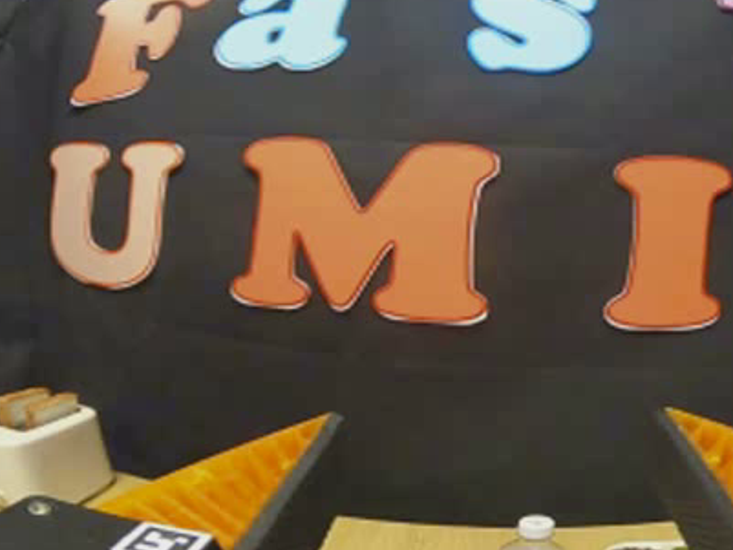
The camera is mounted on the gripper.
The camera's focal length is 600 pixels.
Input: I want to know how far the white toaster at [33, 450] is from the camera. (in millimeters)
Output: Looks like 598 mm.
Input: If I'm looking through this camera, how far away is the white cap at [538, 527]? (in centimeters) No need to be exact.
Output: The depth is 45 cm.
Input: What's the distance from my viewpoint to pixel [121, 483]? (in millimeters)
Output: Close to 776 mm.
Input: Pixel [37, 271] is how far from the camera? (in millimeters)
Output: It's roughly 899 mm from the lens.
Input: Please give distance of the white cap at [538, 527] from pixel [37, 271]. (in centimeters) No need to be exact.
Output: roughly 85 cm
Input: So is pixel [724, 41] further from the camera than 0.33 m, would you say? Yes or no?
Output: Yes
